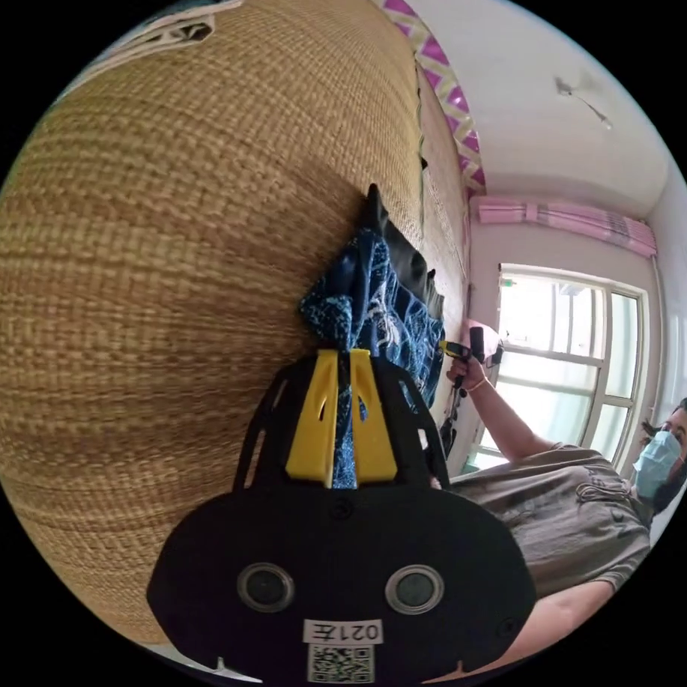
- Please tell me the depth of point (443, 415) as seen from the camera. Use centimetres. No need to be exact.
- 102 centimetres
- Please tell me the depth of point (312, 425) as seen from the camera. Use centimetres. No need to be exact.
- 8 centimetres
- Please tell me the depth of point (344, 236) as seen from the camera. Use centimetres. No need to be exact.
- 17 centimetres
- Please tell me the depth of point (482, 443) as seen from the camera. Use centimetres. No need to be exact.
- 140 centimetres
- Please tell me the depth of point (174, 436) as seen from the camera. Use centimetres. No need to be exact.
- 8 centimetres
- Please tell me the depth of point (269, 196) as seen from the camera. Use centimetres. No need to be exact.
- 10 centimetres
